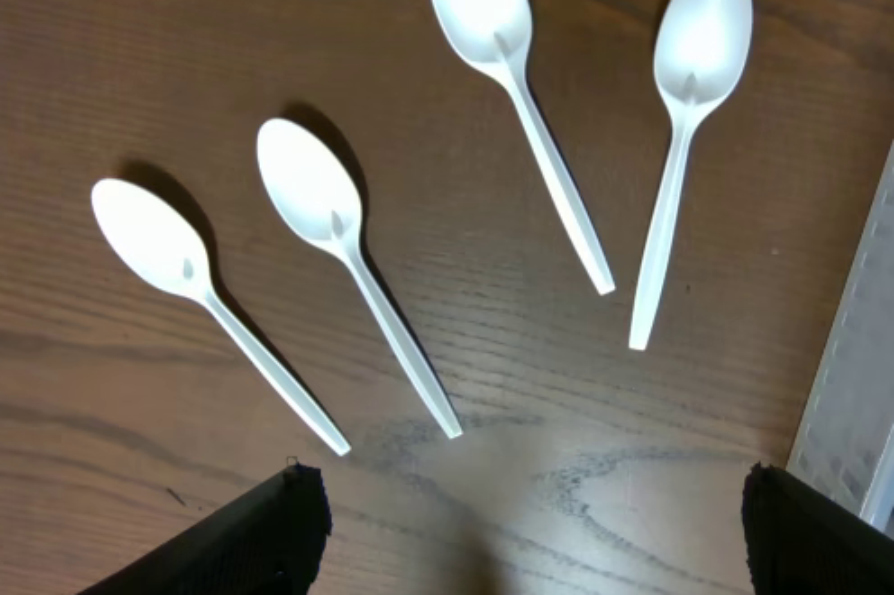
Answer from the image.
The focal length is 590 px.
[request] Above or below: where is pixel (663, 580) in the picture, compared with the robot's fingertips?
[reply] below
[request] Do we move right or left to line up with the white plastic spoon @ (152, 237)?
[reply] left
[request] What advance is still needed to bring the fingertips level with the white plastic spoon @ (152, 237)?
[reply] 18.2 cm
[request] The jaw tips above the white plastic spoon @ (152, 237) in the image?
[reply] no
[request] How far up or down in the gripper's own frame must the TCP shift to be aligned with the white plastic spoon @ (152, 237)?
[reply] down: 2.4 cm
